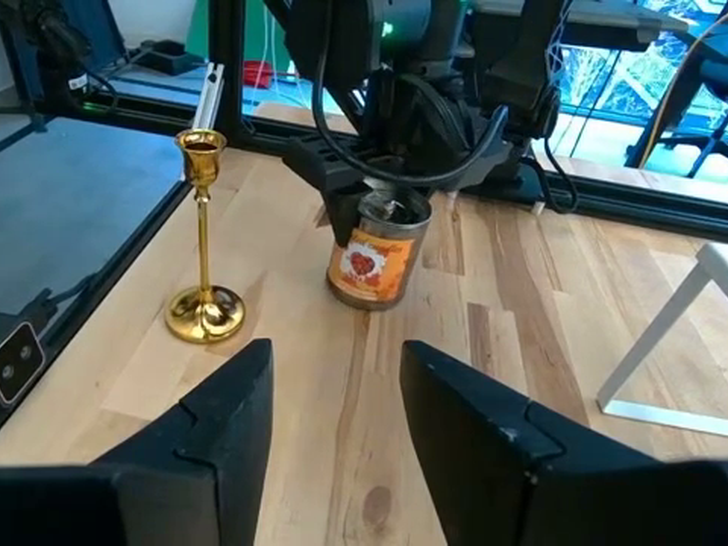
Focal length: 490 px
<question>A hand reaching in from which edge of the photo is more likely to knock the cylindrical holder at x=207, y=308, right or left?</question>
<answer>left</answer>
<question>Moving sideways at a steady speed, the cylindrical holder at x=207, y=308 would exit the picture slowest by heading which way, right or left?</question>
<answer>right</answer>
